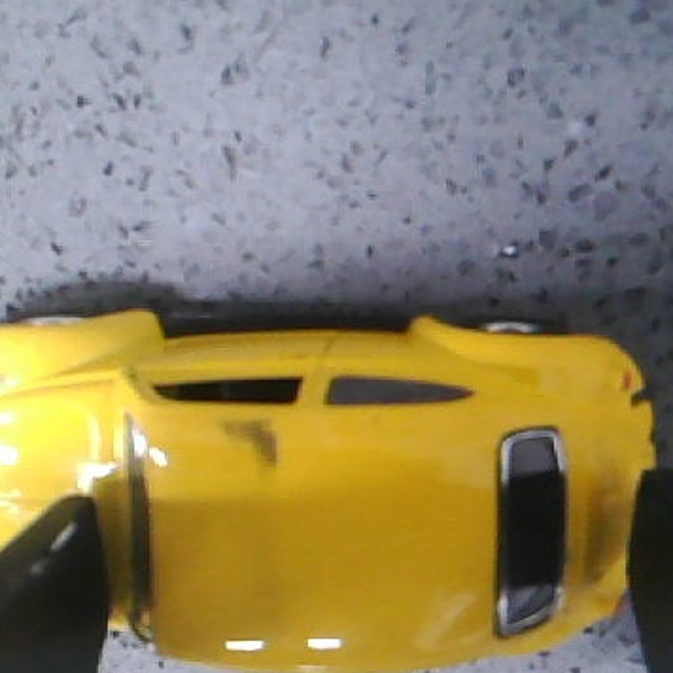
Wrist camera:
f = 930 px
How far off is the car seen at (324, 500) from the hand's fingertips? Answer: around 0.013m
